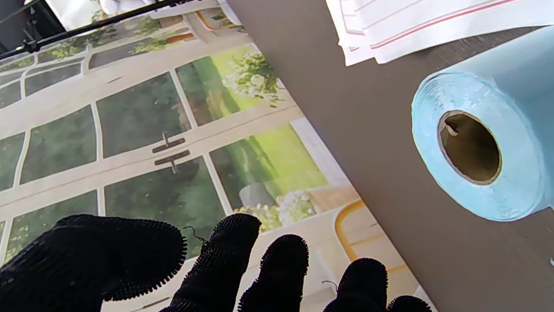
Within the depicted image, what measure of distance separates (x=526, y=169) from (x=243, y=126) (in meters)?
0.536

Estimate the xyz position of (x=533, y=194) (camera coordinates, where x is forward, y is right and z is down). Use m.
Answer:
(0.166, 0.116, 0.018)

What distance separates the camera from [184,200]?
0.551m

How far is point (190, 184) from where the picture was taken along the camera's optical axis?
57.3 cm

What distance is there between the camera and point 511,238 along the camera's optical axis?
28.0cm

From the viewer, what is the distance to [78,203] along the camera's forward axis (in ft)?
1.844

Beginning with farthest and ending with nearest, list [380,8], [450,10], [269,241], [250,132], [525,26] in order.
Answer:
[250,132]
[269,241]
[380,8]
[450,10]
[525,26]

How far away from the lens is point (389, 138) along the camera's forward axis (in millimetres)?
396

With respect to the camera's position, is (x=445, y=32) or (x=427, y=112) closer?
(x=427, y=112)

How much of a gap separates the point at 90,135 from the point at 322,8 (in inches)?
21.72

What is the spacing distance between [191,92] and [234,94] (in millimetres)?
105

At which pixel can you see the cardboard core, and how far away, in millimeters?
[469,147], 200 millimeters

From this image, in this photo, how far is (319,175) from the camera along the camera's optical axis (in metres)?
0.585

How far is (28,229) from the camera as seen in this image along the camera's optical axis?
1.761ft

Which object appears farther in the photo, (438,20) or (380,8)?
(380,8)

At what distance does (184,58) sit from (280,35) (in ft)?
1.070

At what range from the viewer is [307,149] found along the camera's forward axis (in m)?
0.621

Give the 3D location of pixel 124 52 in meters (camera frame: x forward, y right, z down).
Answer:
(0.887, -0.432, -0.294)
